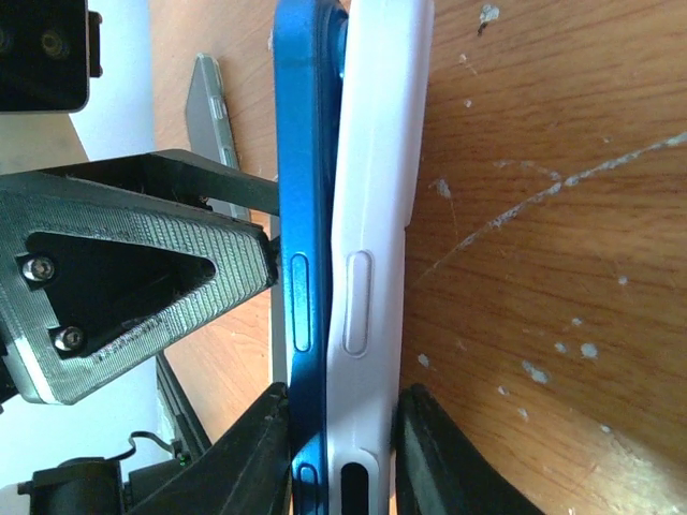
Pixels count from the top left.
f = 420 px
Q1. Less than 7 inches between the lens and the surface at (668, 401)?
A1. yes

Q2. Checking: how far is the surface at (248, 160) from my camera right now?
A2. Measured from the camera, the surface at (248, 160) is 10 inches away.

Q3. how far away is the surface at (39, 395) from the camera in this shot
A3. By my estimate, the surface at (39, 395) is 5 inches from the camera.

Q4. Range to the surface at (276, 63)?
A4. The surface at (276, 63) sits 3 inches from the camera.

